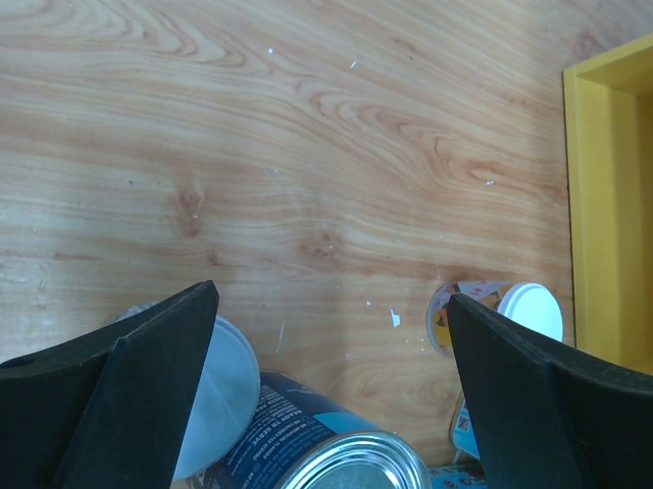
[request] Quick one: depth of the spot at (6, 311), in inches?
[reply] about 7 in
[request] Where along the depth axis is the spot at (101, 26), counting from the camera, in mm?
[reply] about 208 mm
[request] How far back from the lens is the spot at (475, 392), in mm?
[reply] about 120 mm
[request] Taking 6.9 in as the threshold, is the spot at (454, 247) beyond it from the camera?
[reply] yes
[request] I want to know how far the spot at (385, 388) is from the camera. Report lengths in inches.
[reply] about 12 in
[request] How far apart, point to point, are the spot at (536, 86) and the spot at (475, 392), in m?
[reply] about 0.39 m
